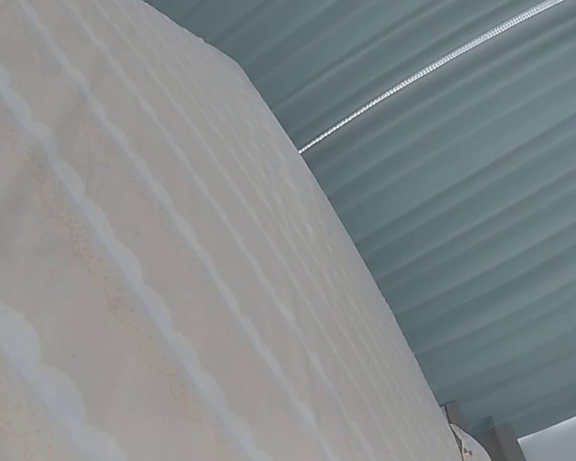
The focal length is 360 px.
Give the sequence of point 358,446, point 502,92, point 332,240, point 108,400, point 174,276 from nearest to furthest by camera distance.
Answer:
point 108,400
point 174,276
point 358,446
point 332,240
point 502,92

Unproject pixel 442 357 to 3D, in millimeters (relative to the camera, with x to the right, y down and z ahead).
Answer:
(696, 528, 1487)

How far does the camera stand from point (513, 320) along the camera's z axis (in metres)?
1.40

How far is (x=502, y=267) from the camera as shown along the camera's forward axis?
1375 millimetres

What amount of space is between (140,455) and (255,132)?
633 mm

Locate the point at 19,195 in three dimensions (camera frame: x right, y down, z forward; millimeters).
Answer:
(-118, -21, 136)

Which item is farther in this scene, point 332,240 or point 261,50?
point 261,50

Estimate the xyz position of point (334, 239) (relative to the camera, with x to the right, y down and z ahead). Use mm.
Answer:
(103, 18, 819)

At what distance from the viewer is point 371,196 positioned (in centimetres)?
142.0

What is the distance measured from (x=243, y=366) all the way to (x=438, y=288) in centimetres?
138.6

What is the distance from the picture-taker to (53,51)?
229 millimetres

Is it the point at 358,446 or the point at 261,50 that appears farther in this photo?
the point at 261,50

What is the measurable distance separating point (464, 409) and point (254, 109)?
1583 millimetres

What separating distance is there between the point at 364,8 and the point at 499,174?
0.78 meters

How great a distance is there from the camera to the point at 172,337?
174mm

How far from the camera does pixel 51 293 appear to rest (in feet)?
0.41

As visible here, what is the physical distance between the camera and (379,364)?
58.4cm

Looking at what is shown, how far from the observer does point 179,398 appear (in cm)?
15.4

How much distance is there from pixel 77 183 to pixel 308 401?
0.23 m

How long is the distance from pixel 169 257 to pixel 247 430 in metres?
0.12

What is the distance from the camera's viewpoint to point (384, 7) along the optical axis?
127.2 cm

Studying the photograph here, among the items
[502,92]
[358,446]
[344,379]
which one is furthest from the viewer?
[502,92]

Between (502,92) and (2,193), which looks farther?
(502,92)
